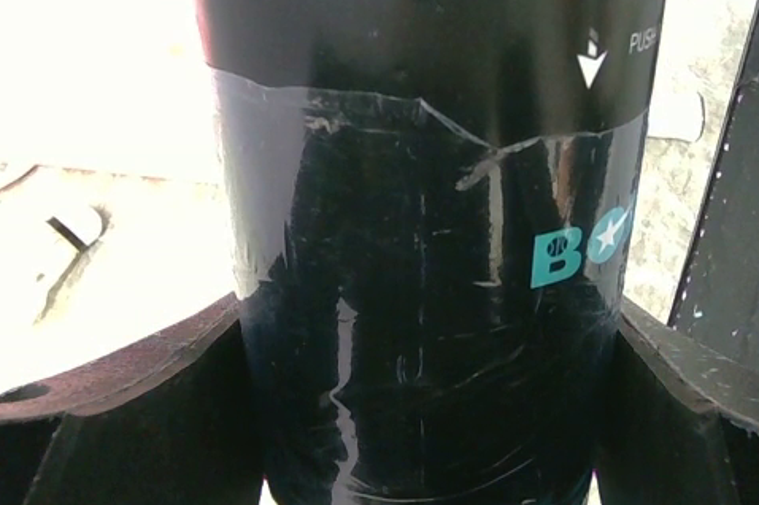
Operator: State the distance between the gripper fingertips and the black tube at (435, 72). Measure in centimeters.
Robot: 8.9
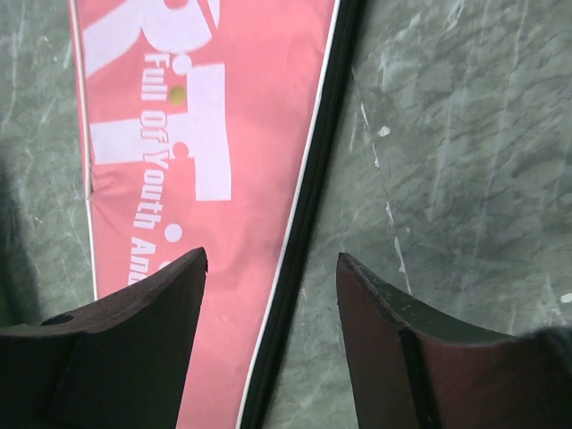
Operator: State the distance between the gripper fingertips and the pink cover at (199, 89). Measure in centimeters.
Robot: 12.9
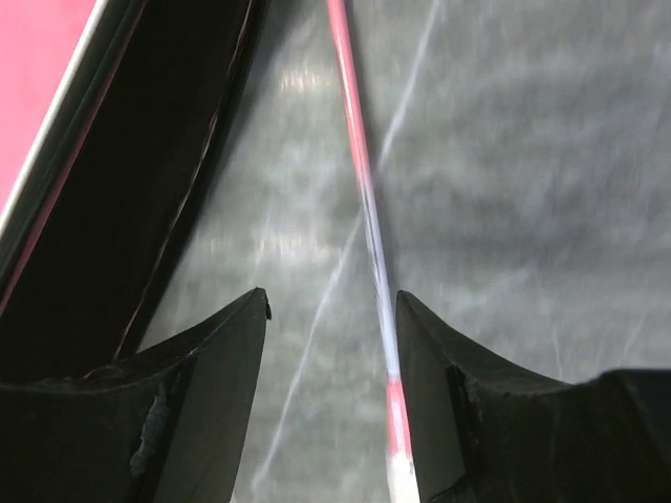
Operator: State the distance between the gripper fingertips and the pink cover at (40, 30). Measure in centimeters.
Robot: 18.4
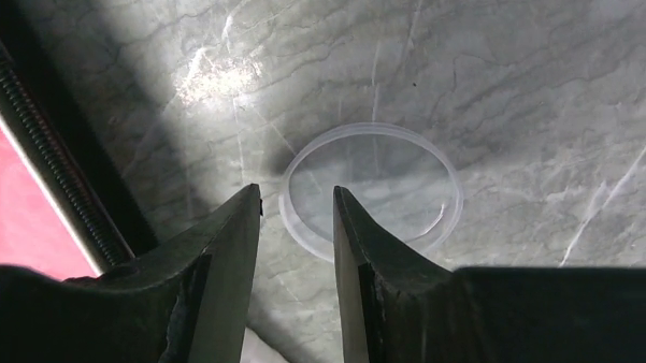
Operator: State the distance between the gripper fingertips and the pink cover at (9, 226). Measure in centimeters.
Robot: 9.4
